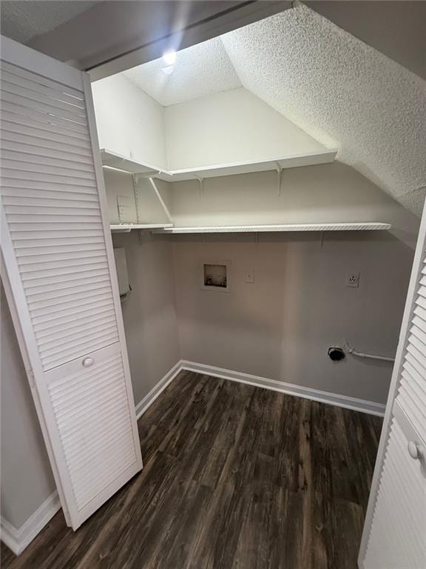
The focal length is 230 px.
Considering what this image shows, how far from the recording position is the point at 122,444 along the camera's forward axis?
1430 mm

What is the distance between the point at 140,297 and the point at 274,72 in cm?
176

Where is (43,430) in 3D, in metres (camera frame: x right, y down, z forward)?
(-0.82, 0.70, 1.10)

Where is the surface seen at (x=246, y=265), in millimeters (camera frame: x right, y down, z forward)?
(319, -179, 2158)

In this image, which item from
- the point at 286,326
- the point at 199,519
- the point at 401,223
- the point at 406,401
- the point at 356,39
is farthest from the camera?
the point at 286,326

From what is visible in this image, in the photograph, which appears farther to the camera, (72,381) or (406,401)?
(72,381)

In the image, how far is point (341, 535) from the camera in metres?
1.25

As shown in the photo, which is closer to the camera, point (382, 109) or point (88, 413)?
point (382, 109)

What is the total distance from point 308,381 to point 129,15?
8.65 ft

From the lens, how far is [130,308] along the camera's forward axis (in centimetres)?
194

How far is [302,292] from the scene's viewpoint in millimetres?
2016

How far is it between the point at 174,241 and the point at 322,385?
79.6 inches

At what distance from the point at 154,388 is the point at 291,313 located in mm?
1552

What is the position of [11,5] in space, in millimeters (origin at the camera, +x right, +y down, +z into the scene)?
(-682, -943, 770)

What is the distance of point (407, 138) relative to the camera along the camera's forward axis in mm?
895

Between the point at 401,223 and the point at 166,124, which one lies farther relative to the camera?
the point at 166,124

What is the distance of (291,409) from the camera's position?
2115 millimetres

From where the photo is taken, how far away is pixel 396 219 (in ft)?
5.42

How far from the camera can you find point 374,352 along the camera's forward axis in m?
1.91

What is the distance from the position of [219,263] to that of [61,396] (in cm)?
159

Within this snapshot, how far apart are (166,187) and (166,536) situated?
2535mm

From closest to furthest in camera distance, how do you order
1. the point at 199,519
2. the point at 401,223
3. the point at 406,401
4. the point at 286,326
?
the point at 406,401
the point at 199,519
the point at 401,223
the point at 286,326

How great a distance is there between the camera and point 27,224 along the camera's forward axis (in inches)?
35.9
